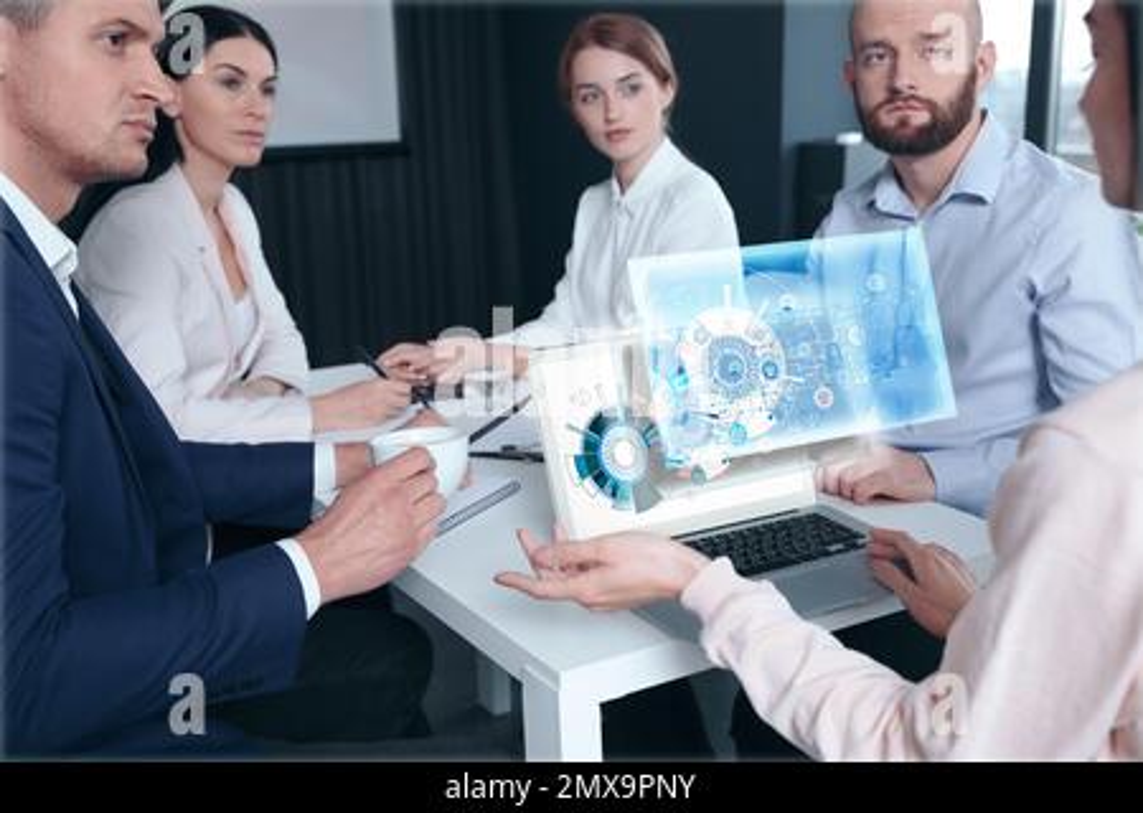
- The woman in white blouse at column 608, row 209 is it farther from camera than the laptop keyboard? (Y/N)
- Y
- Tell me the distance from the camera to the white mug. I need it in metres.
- Roughly 1.87 m.
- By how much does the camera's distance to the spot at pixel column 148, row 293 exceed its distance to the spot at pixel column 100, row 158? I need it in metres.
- It's 0.53 m farther away.
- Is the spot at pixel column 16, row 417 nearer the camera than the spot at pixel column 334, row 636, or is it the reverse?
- The closer one is the spot at pixel column 16, row 417.
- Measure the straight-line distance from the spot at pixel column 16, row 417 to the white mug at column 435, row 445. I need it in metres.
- Straight line: 0.49 m.
